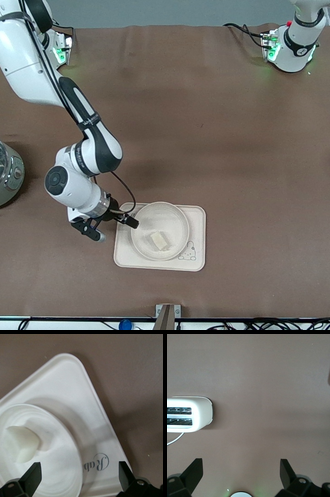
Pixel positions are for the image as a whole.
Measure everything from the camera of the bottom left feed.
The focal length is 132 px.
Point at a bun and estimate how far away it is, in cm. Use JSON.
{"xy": [23, 442], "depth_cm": 22.3}
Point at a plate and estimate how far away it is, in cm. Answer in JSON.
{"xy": [57, 470], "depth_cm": 24.8}
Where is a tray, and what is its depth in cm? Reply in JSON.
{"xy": [64, 378], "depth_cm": 21.2}
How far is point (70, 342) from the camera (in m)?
0.200
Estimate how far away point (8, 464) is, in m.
0.294
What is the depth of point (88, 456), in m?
0.220
